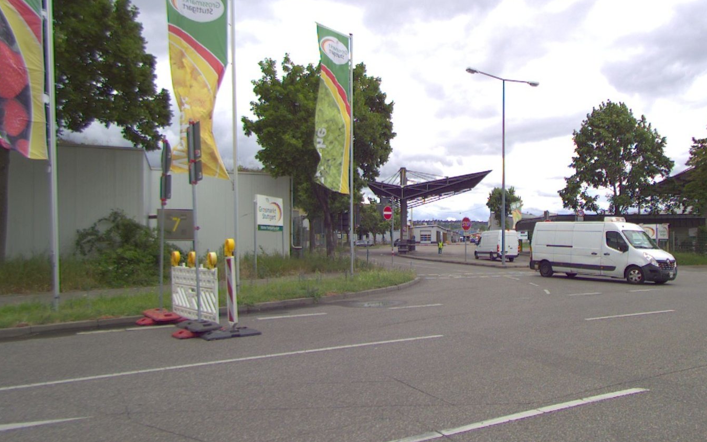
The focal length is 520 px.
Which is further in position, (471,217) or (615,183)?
(615,183)

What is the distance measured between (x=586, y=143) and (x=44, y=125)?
139 ft

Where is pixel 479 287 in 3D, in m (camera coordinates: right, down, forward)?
(3.75, 1.90, 14.95)

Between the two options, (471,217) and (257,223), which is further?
(471,217)

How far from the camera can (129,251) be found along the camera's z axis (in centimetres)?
1674

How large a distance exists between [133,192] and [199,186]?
5.54 m

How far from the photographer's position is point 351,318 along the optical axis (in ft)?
31.3

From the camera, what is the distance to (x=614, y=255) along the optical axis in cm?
1935

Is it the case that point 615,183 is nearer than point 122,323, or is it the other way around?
point 122,323

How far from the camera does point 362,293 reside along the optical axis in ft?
46.2

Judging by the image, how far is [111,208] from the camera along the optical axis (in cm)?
1813

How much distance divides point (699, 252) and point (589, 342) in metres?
38.3

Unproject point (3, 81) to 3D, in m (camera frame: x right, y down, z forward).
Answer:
(-6.57, -2.53, 10.59)

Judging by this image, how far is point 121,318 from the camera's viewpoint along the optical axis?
10.3 meters

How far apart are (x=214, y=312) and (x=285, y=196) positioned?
16367 millimetres

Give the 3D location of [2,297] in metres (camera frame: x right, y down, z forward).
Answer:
(-7.07, 1.51, 11.22)

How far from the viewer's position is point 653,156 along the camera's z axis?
42.6m

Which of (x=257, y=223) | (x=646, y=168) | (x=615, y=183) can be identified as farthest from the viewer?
(x=615, y=183)

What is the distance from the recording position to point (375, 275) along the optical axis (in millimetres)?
16517

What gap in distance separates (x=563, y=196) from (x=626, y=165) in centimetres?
640

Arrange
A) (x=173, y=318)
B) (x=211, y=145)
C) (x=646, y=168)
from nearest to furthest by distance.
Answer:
(x=173, y=318)
(x=211, y=145)
(x=646, y=168)

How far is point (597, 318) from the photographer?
9.18m

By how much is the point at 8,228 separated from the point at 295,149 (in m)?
10.2
